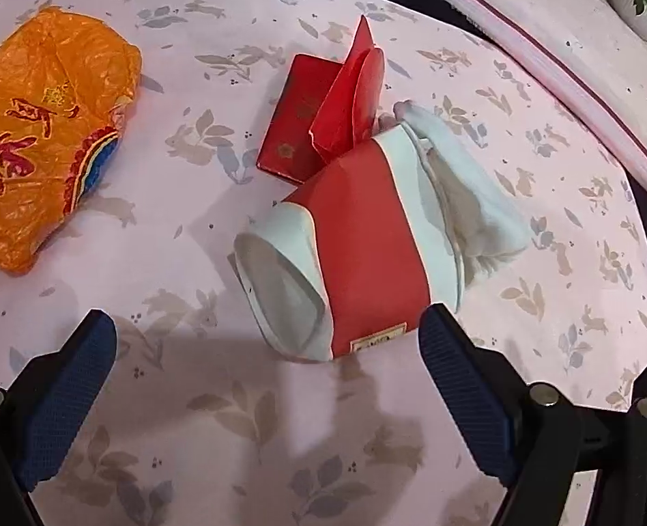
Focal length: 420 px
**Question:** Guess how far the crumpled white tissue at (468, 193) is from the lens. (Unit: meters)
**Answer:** 0.159 metres

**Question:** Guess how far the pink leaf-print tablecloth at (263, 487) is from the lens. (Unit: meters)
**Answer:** 0.145 metres

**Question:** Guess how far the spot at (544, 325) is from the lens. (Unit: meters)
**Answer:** 0.216 metres

